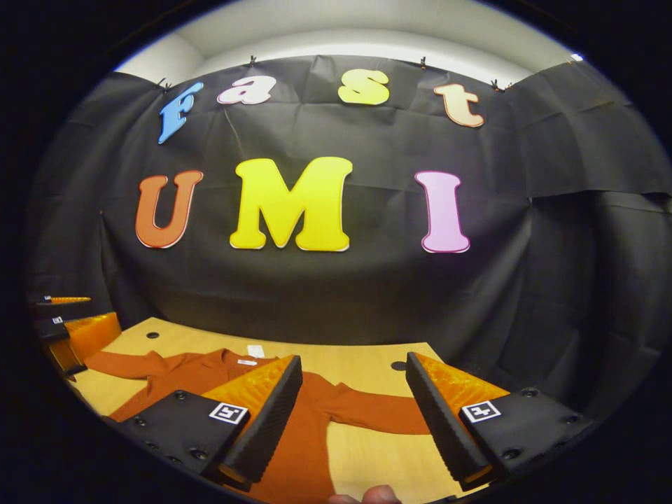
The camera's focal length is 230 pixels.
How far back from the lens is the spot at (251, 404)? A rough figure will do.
Roughly 72 mm.
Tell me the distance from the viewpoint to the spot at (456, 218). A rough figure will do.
I'd say 647 mm.
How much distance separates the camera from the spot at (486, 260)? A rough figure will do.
Approximately 664 mm.
